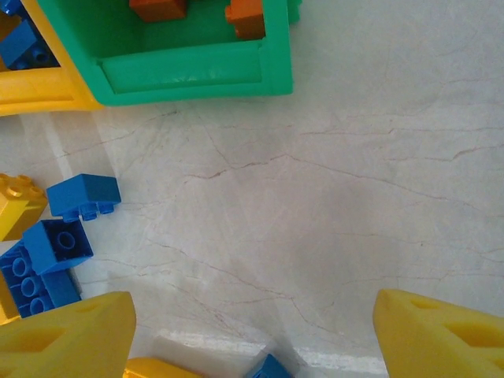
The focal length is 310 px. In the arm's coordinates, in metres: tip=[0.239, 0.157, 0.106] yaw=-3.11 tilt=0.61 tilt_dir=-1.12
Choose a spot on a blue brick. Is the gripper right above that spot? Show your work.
Blue brick: pixel (84, 196)
Where the gripper would land: (296, 262)
Error right in the image ~ -0.127 m
Error up in the image ~ 0.041 m
Image right, in the arm's axes = (cos(yaw), sin(yaw)) = (cos(-3.11), sin(-3.11)) = (-1.000, -0.032)
Image up, in the arm's axes = (-sin(yaw), cos(yaw)) = (0.032, -1.000)
Move = error right * image right + error up * image up = -0.127 * (-1.000, -0.032) + 0.041 * (0.032, -1.000) = (0.128, -0.037) m
New position = tip + move = (0.239, 0.157) + (0.128, -0.037) = (0.367, 0.120) m
Distance to move = sqrt(0.128**2 + (-0.037)**2) = 0.133 m
Lined up (within 0.02 m)? 0.133 >= 0.02, so no
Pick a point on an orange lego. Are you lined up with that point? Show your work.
Orange lego: pixel (244, 13)
Where the gripper would land: (296, 262)
Error right in the image ~ -0.019 m
Error up in the image ~ 0.135 m
Image right, in the arm's axes = (cos(yaw), sin(yaw)) = (cos(-3.11), sin(-3.11)) = (-1.000, -0.032)
Image up, in the arm's axes = (-sin(yaw), cos(yaw)) = (0.032, -1.000)
Move = error right * image right + error up * image up = -0.019 * (-1.000, -0.032) + 0.135 * (0.032, -1.000) = (0.023, -0.134) m
New position = tip + move = (0.239, 0.157) + (0.023, -0.134) = (0.262, 0.023) m
Distance to move = sqrt(0.023**2 + (-0.134)**2) = 0.136 m
Lined up (within 0.02 m)? 0.136 >= 0.02, so no
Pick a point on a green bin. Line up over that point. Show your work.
Green bin: pixel (131, 61)
Where the gripper would land: (296, 262)
Error right in the image ~ -0.079 m
Error up in the image ~ 0.112 m
Image right, in the arm's axes = (cos(yaw), sin(yaw)) = (cos(-3.11), sin(-3.11)) = (-1.000, -0.032)
Image up, in the arm's axes = (-sin(yaw), cos(yaw)) = (0.032, -1.000)
Move = error right * image right + error up * image up = -0.079 * (-1.000, -0.032) + 0.112 * (0.032, -1.000) = (0.083, -0.109) m
New position = tip + move = (0.239, 0.157) + (0.083, -0.109) = (0.322, 0.048) m
Distance to move = sqrt(0.083**2 + (-0.109)**2) = 0.137 m
Lined up already (within 0.02 m)? 0.137 >= 0.02, so no
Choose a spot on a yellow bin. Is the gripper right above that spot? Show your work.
Yellow bin: pixel (37, 90)
Where the gripper would land: (296, 262)
Error right in the image ~ -0.156 m
Error up in the image ~ 0.109 m
Image right, in the arm's axes = (cos(yaw), sin(yaw)) = (cos(-3.11), sin(-3.11)) = (-1.000, -0.032)
Image up, in the arm's axes = (-sin(yaw), cos(yaw)) = (0.032, -1.000)
Move = error right * image right + error up * image up = -0.156 * (-1.000, -0.032) + 0.109 * (0.032, -1.000) = (0.159, -0.104) m
New position = tip + move = (0.239, 0.157) + (0.159, -0.104) = (0.398, 0.053) m
Distance to move = sqrt(0.159**2 + (-0.104)**2) = 0.190 m
Lined up (within 0.02 m)? 0.190 >= 0.02, so no
